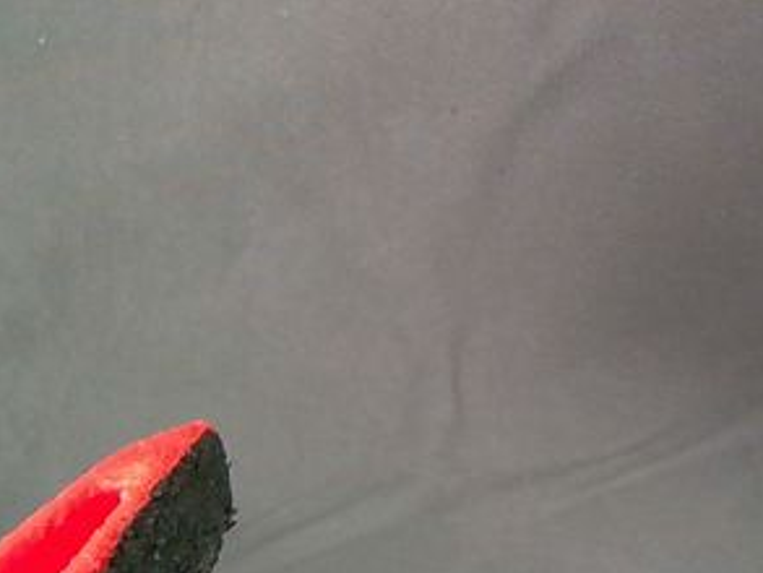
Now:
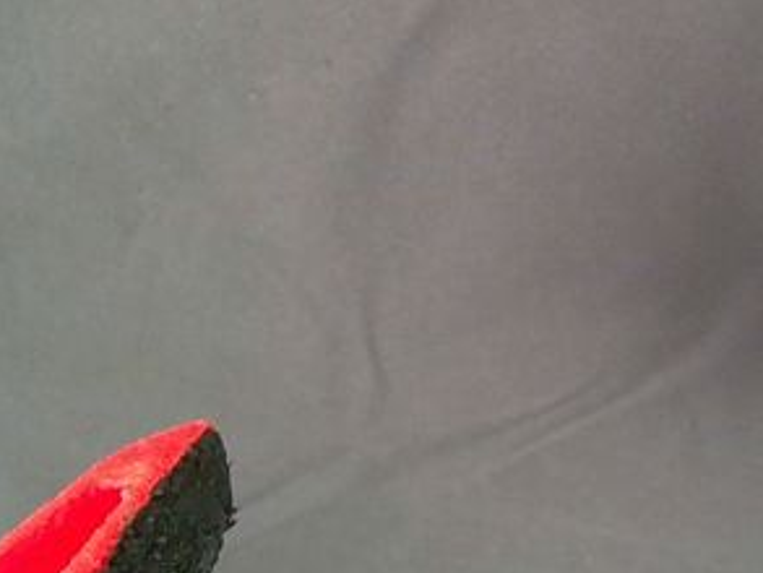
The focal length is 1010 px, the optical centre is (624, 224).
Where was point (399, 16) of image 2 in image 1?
[528, 74]
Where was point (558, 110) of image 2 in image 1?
[668, 174]
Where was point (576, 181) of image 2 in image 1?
[676, 241]
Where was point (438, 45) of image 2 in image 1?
[561, 104]
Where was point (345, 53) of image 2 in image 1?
[470, 103]
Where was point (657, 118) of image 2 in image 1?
[760, 190]
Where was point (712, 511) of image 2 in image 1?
out of view
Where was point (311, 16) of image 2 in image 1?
[443, 66]
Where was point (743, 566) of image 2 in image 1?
out of view
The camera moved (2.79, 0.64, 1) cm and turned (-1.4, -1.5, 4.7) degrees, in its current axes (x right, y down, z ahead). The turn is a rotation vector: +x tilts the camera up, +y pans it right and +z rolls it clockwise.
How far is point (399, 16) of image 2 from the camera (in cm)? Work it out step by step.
In image 1: (528, 74)
Lens distortion: small
Corrected for the turn = (528, 74) rotated by (1.4, 1.5, -4.7) degrees = (541, 56)
Disparity in x = 541 - 399 = 142 px
Pixels from centre = 541 - 624 = -83 px
Depth = (focal length * move right - pixels from centre * move ahead) / disparity = (1010 * 2.79 - (-83) * 1) / 142 = (2817.9 - (-83)) / 142 = 2900.9 / 142 = 20.4 cm
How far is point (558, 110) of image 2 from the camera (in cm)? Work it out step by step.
In image 1: (668, 174)
Lens distortion: small
Corrected for the turn = (668, 174) rotated by (1.4, 1.5, -4.7) degrees = (689, 145)
Disparity in x = 689 - 558 = 131 px
Pixels from centre = 689 - 624 = 65 px
Depth = (focal length * move right - pixels from centre * move ahead) / disparity = (1010 * 2.79 - 65 * 1) / 131 = (2817.9 - 65) / 131 = 2752.9 / 131 = 21.0 cm
